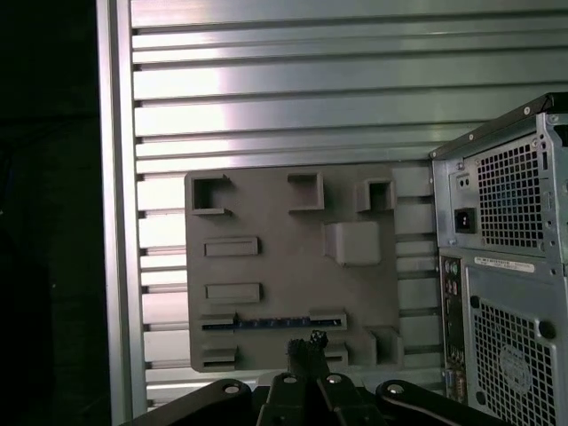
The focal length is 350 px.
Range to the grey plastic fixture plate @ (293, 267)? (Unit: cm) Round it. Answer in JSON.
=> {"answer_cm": 36}
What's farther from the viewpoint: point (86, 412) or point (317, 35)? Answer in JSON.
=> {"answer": "point (86, 412)"}
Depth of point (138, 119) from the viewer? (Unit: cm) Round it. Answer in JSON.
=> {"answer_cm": 38}
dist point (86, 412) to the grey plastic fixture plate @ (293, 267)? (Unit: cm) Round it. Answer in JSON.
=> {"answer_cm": 121}
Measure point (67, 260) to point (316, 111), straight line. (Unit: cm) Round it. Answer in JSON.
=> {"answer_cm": 114}
